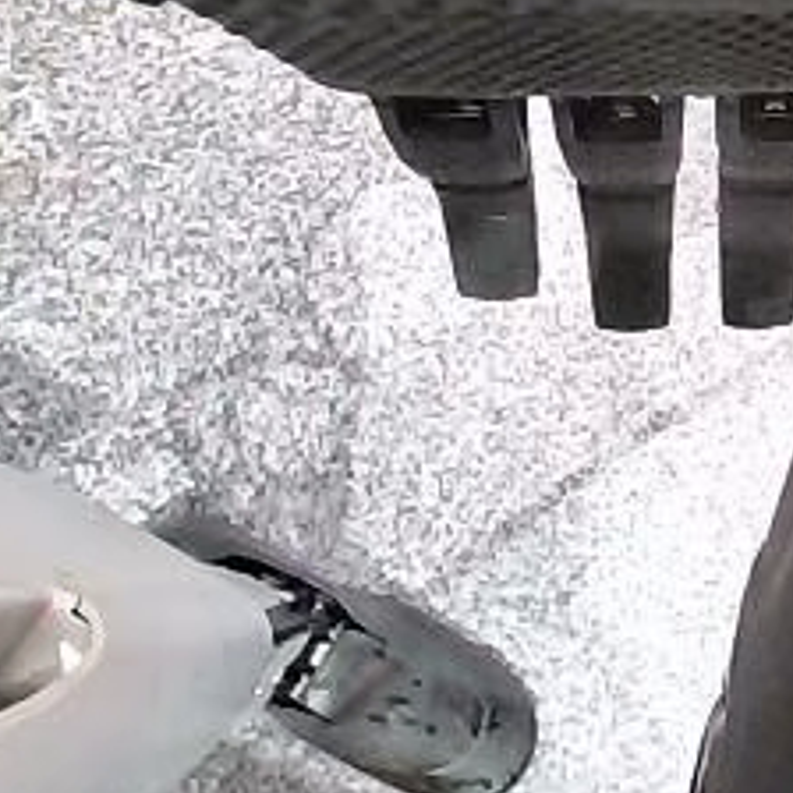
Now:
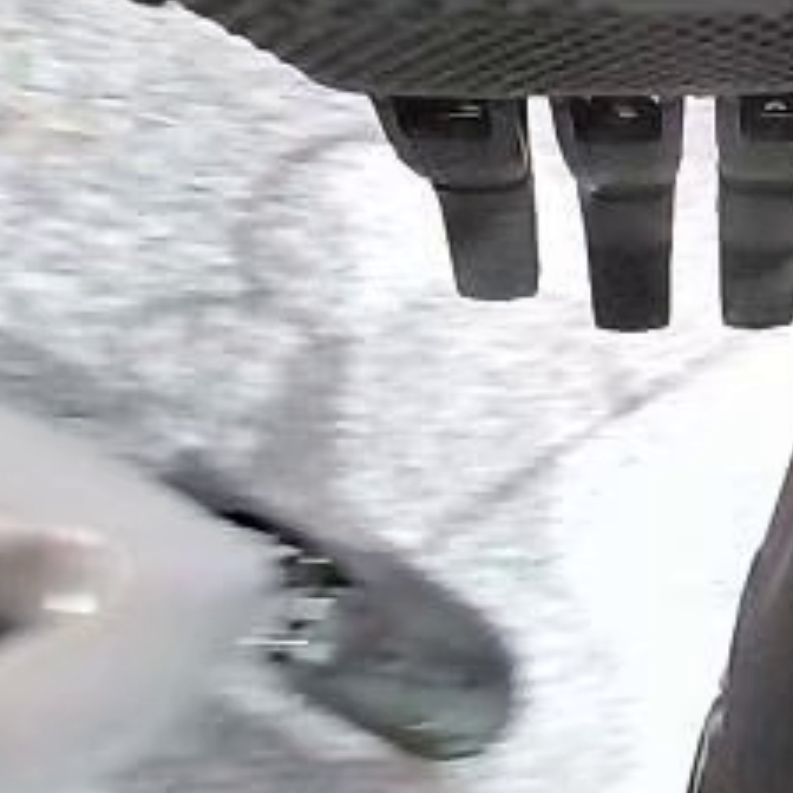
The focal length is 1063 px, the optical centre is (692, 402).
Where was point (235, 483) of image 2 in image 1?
[234, 528]
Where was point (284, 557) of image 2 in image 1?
[284, 604]
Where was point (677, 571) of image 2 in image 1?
[693, 605]
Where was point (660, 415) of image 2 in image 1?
[670, 446]
